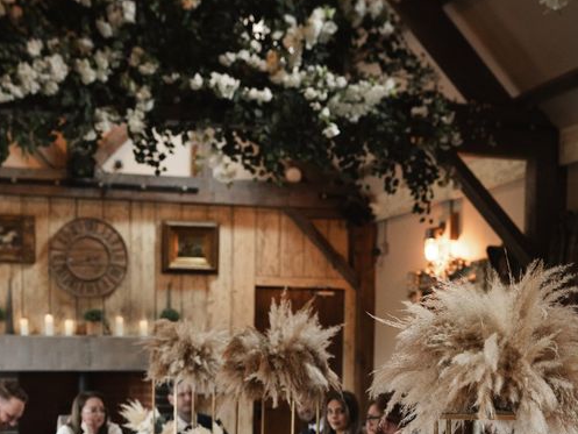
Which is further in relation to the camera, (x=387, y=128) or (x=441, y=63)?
(x=441, y=63)

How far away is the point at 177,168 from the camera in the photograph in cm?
949

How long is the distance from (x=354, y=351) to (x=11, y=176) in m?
4.17

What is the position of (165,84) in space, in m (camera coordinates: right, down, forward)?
(-0.72, -0.77, 5.13)

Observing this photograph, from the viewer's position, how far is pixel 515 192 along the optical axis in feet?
23.4

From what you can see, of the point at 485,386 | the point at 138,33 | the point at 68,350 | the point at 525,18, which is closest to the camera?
the point at 485,386

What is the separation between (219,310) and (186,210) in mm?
1144

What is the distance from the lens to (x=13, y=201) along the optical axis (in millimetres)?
9014

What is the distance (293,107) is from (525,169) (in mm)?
2410

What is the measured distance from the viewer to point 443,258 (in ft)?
25.7

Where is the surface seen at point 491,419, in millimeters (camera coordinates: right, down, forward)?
(416, 416, 1845)

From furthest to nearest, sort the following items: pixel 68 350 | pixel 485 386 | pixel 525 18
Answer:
pixel 68 350
pixel 525 18
pixel 485 386

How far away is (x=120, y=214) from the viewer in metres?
9.35

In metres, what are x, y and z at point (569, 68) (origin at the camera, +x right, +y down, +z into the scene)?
(1.91, -1.01, 6.06)

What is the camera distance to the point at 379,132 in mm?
5447

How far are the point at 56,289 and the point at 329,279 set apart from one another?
3.00 m

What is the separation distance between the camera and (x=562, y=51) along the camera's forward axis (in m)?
5.99

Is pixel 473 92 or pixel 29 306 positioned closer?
pixel 473 92

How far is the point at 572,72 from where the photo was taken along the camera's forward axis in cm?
595

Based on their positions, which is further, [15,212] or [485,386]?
[15,212]

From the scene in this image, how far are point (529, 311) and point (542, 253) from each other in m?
4.65

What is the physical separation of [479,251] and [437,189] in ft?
3.24

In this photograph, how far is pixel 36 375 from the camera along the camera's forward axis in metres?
9.11
